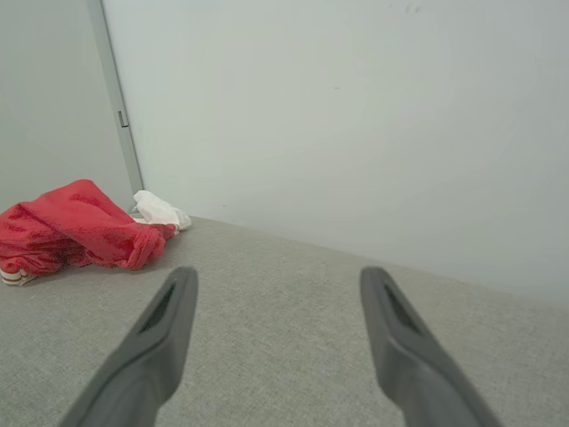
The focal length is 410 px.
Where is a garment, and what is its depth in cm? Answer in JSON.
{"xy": [61, 229], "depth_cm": 39.4}
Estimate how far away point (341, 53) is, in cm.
56.0
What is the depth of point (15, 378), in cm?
29.1
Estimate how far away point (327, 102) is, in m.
0.60
